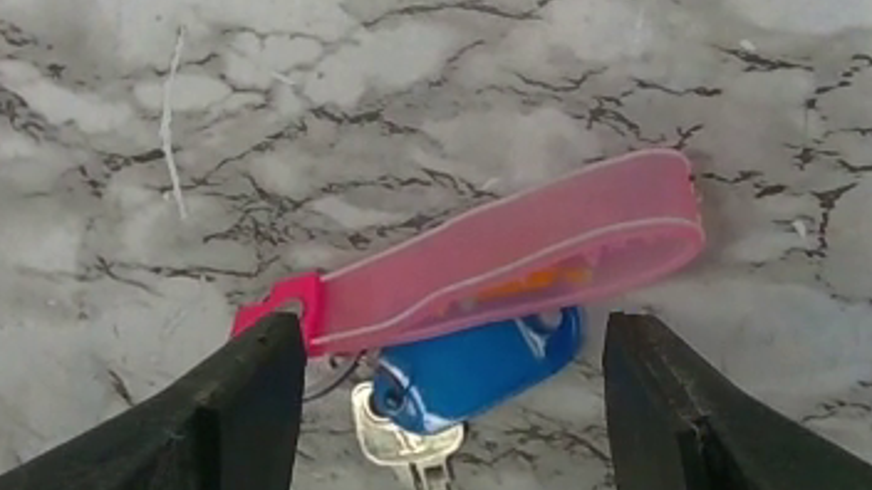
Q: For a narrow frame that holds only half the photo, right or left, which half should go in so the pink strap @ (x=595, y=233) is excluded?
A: left
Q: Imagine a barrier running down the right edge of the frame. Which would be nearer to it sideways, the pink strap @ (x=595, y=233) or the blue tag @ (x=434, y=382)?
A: the pink strap
